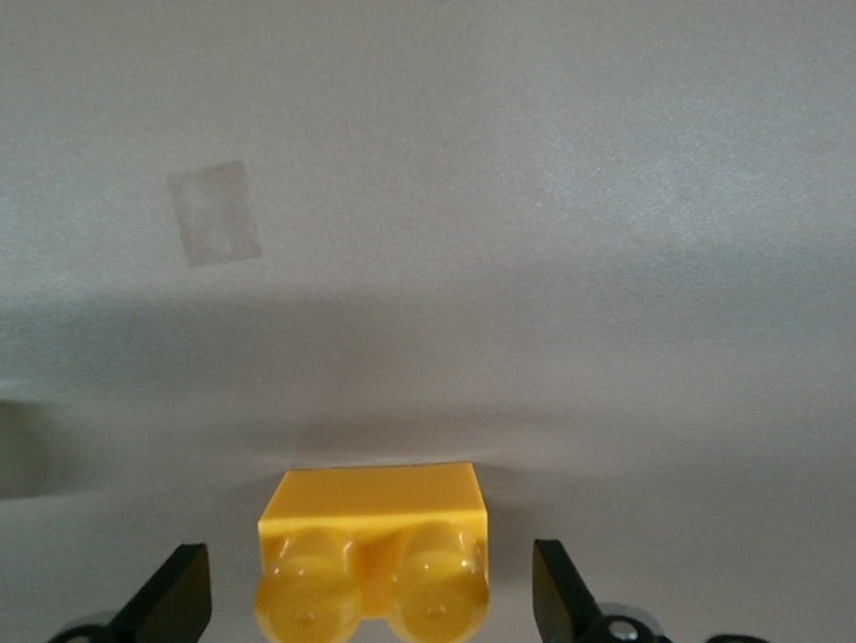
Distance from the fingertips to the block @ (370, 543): 1.7 cm.
